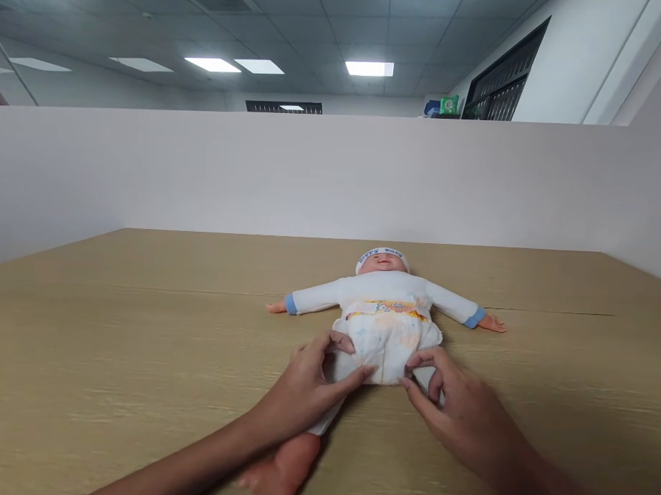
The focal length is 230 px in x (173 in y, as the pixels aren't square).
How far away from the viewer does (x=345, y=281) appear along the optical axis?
1.559 feet

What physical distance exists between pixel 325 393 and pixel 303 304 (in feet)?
0.746

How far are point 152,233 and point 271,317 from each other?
85.3 centimetres

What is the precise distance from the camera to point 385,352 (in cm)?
30.9

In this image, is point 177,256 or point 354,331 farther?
point 177,256

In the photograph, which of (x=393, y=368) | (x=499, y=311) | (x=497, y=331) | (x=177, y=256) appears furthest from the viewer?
(x=177, y=256)

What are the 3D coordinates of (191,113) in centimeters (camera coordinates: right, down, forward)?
(-42.3, -55.1, 76.7)

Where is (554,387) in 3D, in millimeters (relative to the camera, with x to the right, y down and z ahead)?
(329, 274, 299)

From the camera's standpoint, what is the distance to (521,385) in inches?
12.01

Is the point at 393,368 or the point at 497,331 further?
the point at 497,331

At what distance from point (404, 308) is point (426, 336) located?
5.8cm

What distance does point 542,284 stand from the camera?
56.6 centimetres

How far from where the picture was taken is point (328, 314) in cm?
46.9

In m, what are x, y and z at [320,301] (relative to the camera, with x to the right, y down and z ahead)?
(-0.017, 0.142, 0.460)

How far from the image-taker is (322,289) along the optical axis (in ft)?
1.555

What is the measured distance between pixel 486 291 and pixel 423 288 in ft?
0.841

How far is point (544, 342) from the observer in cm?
37.0

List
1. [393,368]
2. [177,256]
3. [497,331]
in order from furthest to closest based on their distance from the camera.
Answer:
[177,256] > [497,331] > [393,368]

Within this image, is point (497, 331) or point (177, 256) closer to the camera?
point (497, 331)

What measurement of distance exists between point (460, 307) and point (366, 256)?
0.772 feet

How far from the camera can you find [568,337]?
1.236 ft

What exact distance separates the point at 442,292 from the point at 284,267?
2.340ft

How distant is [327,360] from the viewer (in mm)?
322
